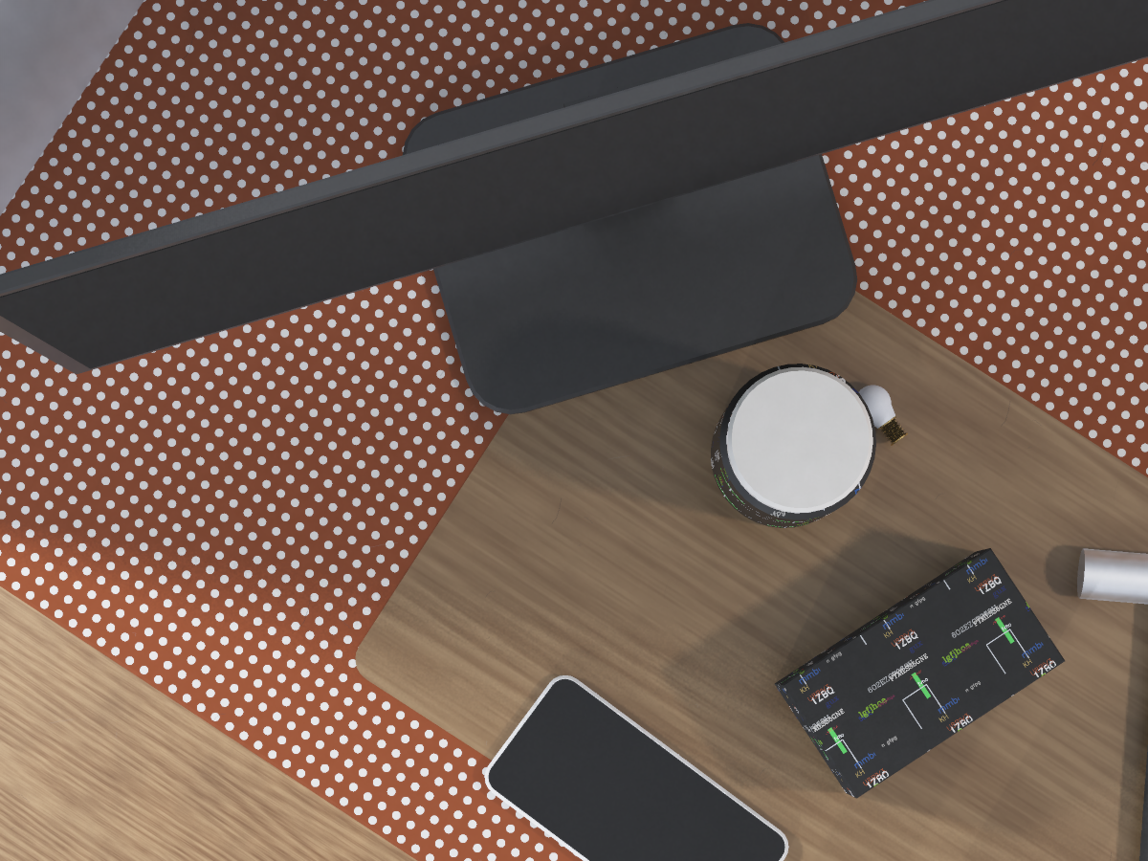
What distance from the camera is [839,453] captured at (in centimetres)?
183.9

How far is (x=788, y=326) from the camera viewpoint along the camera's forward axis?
1981 mm

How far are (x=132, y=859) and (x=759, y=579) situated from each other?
88.6cm

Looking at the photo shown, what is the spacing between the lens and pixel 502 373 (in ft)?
6.493

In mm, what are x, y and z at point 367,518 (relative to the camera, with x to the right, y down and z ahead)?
(-112, 48, 1985)

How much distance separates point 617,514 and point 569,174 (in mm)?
332

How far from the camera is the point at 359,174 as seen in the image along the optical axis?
5.055 feet

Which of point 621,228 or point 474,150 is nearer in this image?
point 474,150

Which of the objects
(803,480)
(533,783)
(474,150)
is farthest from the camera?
(533,783)

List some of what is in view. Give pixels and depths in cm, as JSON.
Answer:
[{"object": "bulb", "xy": [882, 412], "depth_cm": 197.1}, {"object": "jar", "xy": [793, 446], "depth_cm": 183.9}]

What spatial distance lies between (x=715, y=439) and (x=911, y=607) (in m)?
0.136

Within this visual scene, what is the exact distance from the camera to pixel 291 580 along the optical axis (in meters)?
1.983

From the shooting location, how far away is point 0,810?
8.931 ft

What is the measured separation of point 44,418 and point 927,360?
1.577 feet

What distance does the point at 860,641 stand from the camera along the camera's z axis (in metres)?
1.906

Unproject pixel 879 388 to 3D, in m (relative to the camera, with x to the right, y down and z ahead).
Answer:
(0.165, -0.022, 1.973)

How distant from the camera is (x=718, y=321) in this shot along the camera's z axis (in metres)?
1.981

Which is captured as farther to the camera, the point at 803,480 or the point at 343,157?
the point at 343,157
